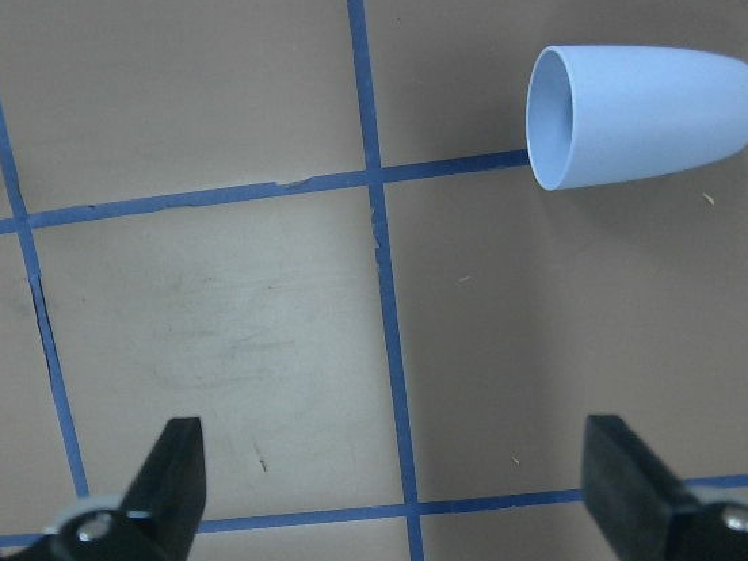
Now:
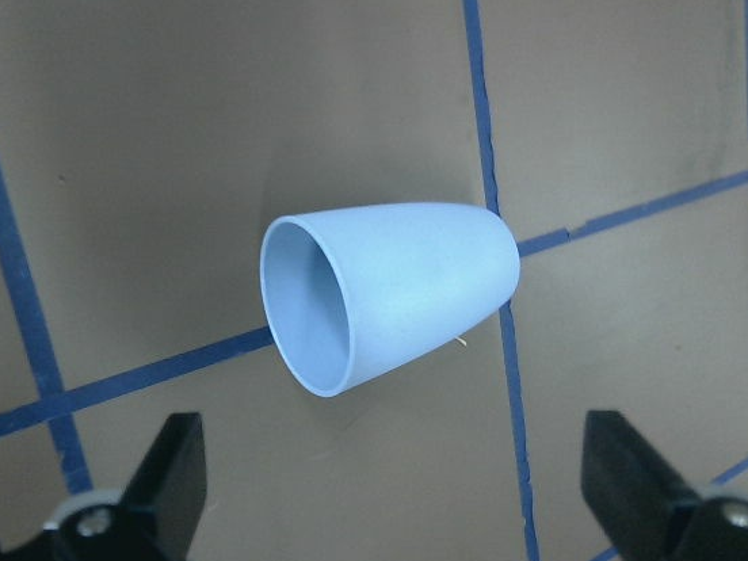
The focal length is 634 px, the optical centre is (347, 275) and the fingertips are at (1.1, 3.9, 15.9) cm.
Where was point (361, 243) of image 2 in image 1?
[600, 65]
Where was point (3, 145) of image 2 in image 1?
out of view
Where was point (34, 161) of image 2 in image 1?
[384, 7]
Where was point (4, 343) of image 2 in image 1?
[351, 127]
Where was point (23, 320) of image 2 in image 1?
[363, 114]
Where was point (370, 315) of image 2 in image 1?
[593, 125]
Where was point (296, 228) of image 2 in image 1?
[555, 57]
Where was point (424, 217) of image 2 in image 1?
[667, 55]
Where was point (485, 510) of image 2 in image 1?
[711, 367]
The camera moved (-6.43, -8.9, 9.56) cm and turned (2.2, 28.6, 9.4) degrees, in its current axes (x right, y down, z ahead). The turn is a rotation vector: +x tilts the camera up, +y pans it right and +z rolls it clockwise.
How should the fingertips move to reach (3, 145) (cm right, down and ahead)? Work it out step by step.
Same point in image 1: out of view, so can't triangulate
Depth ≈ 24.4 cm
Right of the camera = (x − centre x) × depth ÷ focal length = (3 − 347) × 24.4 ÷ 634 = -13.2 cm
Down from the camera = (y − centre y) × depth ÷ focal length = (145 − 275) × 24.4 ÷ 634 = -5.0 cm
Offset = (right, down, depth) − fingertips = (-13.2, -5.0, 24.4) − (1.1, 3.9, 15.9) = (-14.3, -8.9, 8.5) cm
Between the fingers? no
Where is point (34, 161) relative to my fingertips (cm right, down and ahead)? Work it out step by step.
Same point in image 1: (384, 7)
Lens distortion: small
With the camera's turn undone = (384, 7) rotated by (-2.2, -28.6, -9.4) degrees = (1, 30)
Parallax in y = 30 − 161 = -131 px
Pixels from centre = 30 − 275 = -245 px
Depth = (focal length × move down − pixels from centre × move ahead) ÷ parallax = (634 × (-8.9) − (-245) × 9.56) ÷ (-131) = (-5642.6 − (-2342.2)) ÷ (-131) = -3300.4 ÷ (-131) = 25.2 cm
Right of the camera = (x − centre x) × depth ÷ focal length = (34 − 347) × 25.2 ÷ 634 = -12.4 cm
Down from the camera = (y − centre y) × depth ÷ focal length = (161 − 275) × 25.2 ÷ 634 = -4.5 cm
Offset = (right, down, depth) − fingertips = (-12.4, -4.5, 25.2) − (1.1, 3.9, 15.9) = (-13.5, -8.4, 9.3) cm
Between the fingers? no
